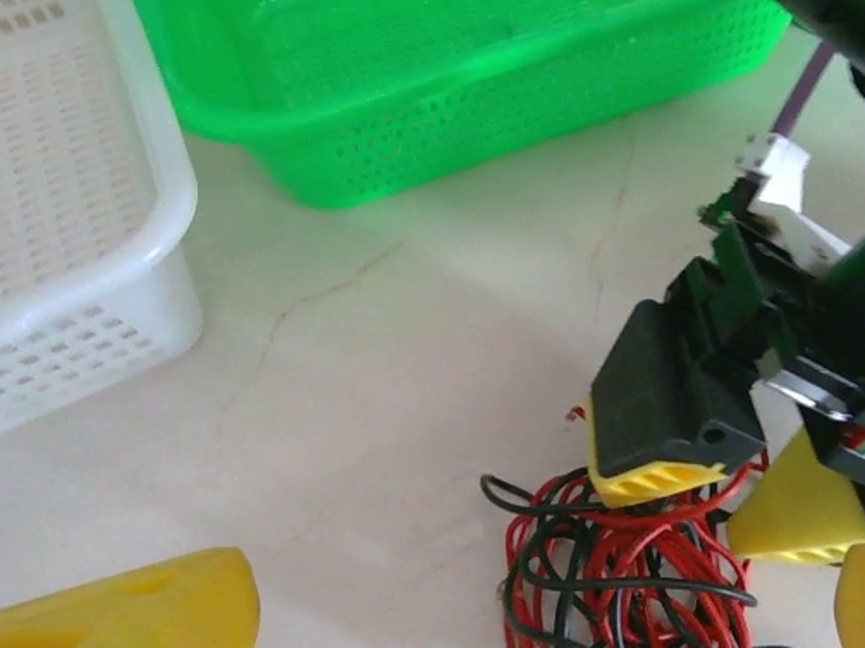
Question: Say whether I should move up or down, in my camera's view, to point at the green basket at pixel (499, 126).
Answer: Up

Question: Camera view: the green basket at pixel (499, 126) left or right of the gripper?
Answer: Left

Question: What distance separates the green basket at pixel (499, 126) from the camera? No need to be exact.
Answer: 14 inches

